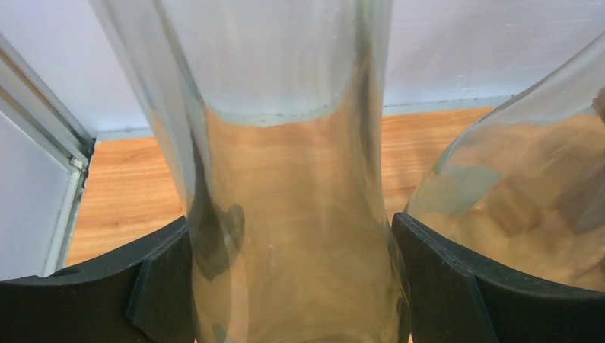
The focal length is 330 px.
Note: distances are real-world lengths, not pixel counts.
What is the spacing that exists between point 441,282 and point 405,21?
274 mm

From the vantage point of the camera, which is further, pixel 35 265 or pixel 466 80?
pixel 466 80

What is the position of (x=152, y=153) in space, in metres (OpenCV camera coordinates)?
(-0.154, -0.018, 0.340)

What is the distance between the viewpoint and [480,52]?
34.3cm

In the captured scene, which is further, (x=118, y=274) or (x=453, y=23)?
(x=453, y=23)

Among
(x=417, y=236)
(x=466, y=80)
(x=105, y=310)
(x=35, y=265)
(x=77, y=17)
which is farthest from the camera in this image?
(x=466, y=80)

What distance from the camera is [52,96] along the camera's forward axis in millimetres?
322

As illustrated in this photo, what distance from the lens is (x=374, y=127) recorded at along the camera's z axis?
36.6cm

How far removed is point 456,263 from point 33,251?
357mm

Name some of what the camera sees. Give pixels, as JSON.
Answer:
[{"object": "clear glass bottle", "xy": [292, 181]}]

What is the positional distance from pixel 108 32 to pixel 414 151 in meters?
0.301

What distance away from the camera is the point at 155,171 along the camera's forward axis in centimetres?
32.9

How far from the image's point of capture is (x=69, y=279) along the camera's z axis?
0.066 meters

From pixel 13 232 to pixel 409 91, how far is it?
411mm

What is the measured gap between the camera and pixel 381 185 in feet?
1.057

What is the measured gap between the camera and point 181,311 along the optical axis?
4.23 inches

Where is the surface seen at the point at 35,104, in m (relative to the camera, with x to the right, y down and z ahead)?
(-0.250, -0.062, 0.309)

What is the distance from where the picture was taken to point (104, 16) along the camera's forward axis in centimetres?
26.2
